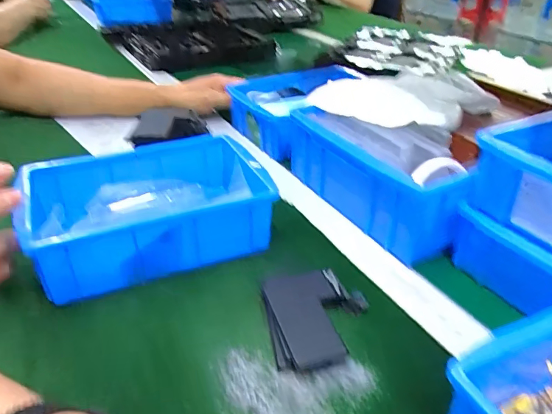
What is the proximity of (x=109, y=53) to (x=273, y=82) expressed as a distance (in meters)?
0.570

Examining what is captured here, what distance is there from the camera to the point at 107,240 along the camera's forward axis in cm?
32.8

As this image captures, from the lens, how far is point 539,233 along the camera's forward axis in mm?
324

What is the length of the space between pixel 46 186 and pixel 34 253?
13.7 centimetres

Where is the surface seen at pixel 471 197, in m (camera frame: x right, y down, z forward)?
(0.153, -0.007, 0.358)

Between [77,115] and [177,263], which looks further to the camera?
[77,115]

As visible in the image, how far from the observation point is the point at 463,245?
0.382 m

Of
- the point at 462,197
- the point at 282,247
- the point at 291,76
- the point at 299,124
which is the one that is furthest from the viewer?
the point at 291,76

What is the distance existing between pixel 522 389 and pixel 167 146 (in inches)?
13.91

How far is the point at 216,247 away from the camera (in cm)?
38.1

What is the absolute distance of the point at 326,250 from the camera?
0.407 metres

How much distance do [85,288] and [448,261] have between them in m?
0.304

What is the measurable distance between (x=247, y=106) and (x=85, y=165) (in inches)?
9.17

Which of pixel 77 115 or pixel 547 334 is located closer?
pixel 547 334

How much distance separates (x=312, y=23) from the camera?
119.5 cm

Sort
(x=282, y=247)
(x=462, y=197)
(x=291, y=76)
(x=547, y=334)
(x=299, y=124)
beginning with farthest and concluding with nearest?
1. (x=291, y=76)
2. (x=299, y=124)
3. (x=282, y=247)
4. (x=462, y=197)
5. (x=547, y=334)

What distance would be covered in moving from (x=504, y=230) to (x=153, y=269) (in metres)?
0.276

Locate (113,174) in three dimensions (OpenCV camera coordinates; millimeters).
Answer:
(-156, -31, 434)

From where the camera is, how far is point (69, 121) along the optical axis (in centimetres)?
66.3

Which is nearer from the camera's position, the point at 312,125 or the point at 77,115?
the point at 312,125

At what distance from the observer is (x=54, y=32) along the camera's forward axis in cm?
120.5

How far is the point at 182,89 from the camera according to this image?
637 millimetres

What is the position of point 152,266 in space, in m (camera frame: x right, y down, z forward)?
(-0.100, 0.048, 0.366)
